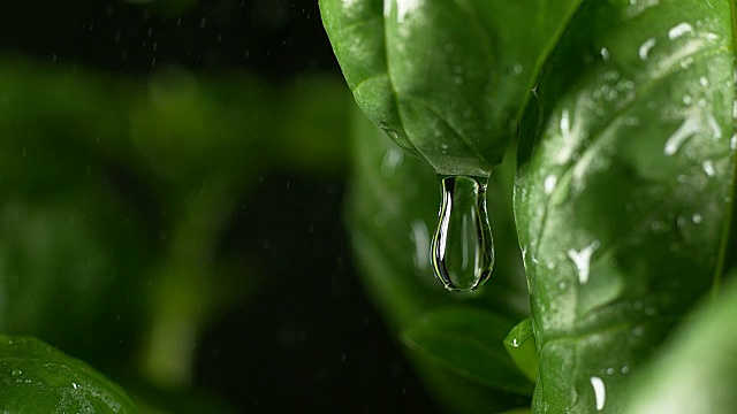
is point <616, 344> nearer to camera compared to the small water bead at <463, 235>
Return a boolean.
true
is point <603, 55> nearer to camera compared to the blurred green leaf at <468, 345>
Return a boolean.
true
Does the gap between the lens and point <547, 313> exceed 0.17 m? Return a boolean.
false
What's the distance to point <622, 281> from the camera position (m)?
0.112 m
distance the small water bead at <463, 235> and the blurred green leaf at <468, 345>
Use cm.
1.5 cm
